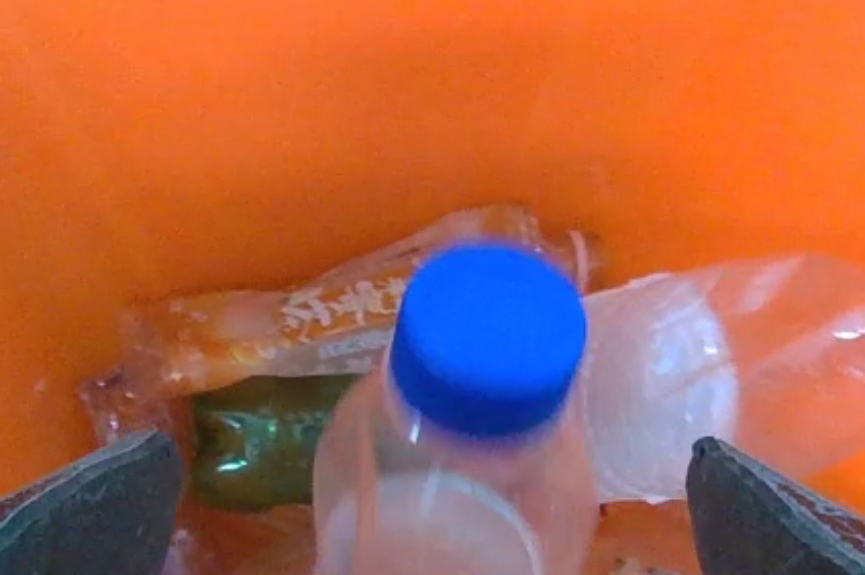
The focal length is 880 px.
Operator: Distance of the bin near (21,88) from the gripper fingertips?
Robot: 18.1 cm from the fingertips.
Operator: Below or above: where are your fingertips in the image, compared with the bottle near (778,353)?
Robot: The fingertips appear below the bottle near (778,353) in the image.
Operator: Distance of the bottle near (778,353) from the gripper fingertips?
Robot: 12.6 cm from the fingertips.
